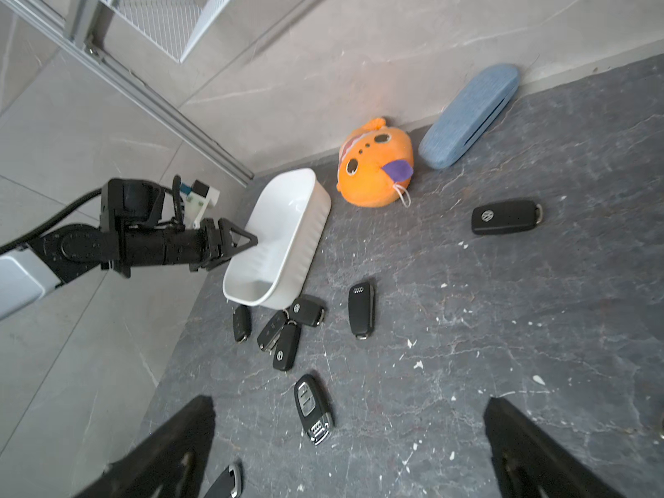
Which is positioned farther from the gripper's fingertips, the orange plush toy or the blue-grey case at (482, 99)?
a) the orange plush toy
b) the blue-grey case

b)

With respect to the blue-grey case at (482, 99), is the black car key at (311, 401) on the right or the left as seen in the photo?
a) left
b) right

a)

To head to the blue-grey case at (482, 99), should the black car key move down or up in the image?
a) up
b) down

a)

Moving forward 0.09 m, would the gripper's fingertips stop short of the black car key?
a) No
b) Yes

b)

